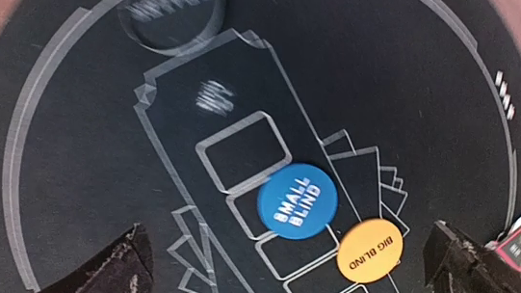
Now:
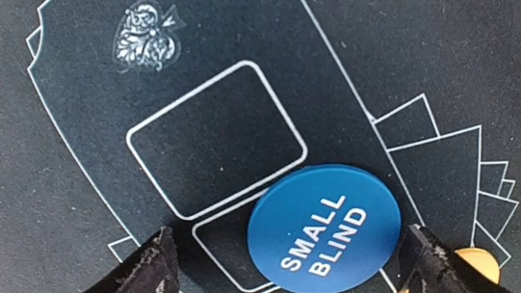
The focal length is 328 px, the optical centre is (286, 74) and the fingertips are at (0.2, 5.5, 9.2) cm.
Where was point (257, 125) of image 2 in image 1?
[265, 142]
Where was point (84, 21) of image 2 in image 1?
[181, 87]
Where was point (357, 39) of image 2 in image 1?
[314, 103]
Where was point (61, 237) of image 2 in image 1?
[142, 208]
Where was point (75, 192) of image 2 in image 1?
[156, 180]
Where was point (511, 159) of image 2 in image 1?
[398, 166]
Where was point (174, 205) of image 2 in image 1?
[219, 184]
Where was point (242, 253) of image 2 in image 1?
[254, 213]
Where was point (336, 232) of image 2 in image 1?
[304, 199]
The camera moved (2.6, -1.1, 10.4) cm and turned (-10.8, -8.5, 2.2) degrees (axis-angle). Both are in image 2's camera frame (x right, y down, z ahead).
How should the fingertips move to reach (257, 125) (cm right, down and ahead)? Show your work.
Match in image 1: (265, 142)
Lens distortion: small
With the camera's turn undone = (265, 142) rotated by (10.8, 8.5, -2.2) degrees = (315, 79)
Parallax in x = 315 − 257 = 58 px
Pixels from centre = 315 − 286 = 29 px
Depth = (focal length × move right − pixels from centre × move ahead) / parallax = (328 × 2.6 − 29 × 10.4) / 58 = (852.8 − 301.6) / 58 = 551.2 / 58 = 9.5 cm
Right of the camera = (x − centre x) × depth / focal length = (257 − 286) × 9.5 / 328 = -0.8 cm
Down from the camera = (y − centre y) × depth / focal length = (125 − 74) × 9.5 / 328 = 1.5 cm
From the fingertips = (right, down, depth) − fingertips = (-0.8, 1.5, 9.5) − (0.2, 5.5, 9.2) = (-1.0, -4.0, 0.3) cm
Is that point where the fingertips would close? no
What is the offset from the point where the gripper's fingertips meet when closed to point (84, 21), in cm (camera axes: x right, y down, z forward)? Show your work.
Match in image 1: (181, 87)
Lens distortion: too large to triangulate
Estimated depth ≈ 8.4 cm
Right of the camera ≈ -6.0 cm
Down from the camera ≈ -1.6 cm
From the fingertips = (right, down, depth) − fingertips = (-6.0, -1.6, 8.4) − (0.2, 5.5, 9.2) = (-6.2, -7.1, -0.8) cm
Is that point where the fingertips would close? no
